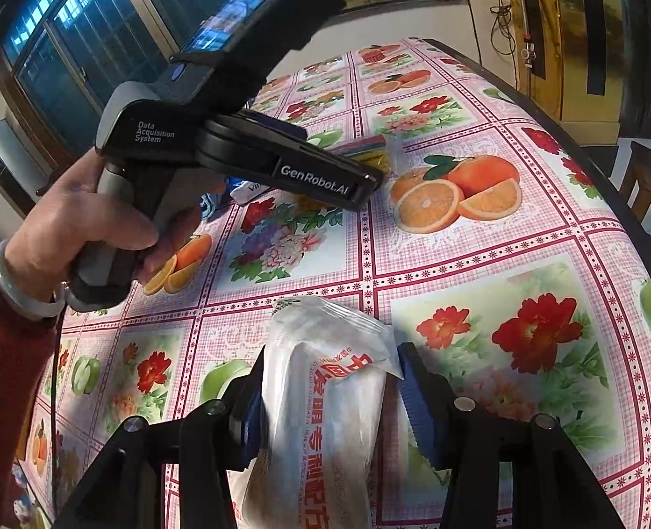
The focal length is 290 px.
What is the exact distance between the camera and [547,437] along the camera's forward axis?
5.0cm

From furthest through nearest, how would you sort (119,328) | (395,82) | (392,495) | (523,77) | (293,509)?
(523,77), (395,82), (119,328), (392,495), (293,509)

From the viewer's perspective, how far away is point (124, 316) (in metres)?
0.241

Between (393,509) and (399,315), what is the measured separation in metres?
0.091

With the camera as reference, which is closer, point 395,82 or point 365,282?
point 365,282

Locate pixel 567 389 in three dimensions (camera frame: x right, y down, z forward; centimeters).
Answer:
(9.6, 4.9, 7.6)

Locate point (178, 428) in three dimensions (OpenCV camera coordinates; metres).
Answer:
(-0.044, 0.048, 0.067)

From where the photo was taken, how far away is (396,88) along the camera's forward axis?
1.016 feet

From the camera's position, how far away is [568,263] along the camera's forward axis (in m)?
0.103

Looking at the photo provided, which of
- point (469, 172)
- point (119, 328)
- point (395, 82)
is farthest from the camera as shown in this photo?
point (395, 82)

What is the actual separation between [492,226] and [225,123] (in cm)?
14.1

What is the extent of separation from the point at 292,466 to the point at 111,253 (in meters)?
0.137

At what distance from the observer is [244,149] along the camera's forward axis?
10.5 centimetres

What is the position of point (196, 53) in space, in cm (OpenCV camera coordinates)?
(-5.3, -8.7, 8.6)

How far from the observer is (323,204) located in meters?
0.214

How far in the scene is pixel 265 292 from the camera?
183 millimetres

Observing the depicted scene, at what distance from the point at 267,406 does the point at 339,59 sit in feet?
2.120

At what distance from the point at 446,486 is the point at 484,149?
20.9 centimetres

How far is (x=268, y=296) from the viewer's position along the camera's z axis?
0.179m

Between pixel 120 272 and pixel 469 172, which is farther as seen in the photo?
pixel 469 172

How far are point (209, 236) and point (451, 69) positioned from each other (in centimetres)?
35.6

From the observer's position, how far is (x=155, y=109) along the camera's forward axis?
0.081 metres
